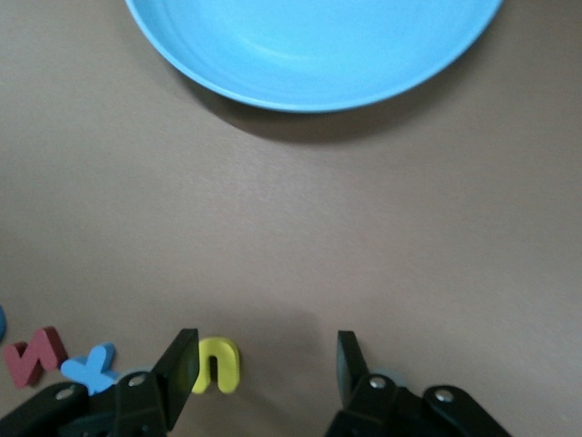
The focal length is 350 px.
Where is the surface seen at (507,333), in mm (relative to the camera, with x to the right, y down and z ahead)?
(104, 55, 169)

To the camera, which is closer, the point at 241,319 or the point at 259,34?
the point at 241,319

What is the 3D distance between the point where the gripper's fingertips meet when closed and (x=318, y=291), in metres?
0.04

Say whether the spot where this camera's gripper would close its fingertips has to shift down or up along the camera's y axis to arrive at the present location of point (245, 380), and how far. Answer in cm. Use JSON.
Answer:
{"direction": "down", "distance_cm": 1.9}

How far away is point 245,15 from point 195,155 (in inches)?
3.39

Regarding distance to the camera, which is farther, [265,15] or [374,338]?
[265,15]

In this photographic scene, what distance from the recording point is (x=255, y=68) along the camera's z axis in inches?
7.45

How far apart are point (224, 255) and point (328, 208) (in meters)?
0.06

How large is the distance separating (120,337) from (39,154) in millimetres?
112

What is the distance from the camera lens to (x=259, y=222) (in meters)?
0.18

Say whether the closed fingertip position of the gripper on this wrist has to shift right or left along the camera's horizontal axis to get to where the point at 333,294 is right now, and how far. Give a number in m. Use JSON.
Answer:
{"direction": "right", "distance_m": 0.031}

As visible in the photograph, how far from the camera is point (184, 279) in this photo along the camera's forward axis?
0.596ft

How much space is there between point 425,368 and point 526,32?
18.7cm

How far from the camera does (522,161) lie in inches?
7.10

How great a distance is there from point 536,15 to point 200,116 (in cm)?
19.3

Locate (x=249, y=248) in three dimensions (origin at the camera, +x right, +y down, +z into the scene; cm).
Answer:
(-2.3, 1.5, 18.2)

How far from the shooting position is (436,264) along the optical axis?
0.18 m

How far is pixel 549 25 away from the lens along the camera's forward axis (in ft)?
0.62

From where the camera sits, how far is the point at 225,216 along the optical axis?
185mm

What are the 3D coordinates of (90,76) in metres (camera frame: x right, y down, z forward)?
(-0.117, -0.082, 0.201)

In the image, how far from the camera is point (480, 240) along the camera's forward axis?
176mm

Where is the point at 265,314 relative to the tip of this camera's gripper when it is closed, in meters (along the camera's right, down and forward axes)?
(-0.003, -0.012, 0.013)

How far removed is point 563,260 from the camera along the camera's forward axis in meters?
0.17

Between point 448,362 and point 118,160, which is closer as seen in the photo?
point 448,362

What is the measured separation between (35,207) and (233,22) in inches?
5.95
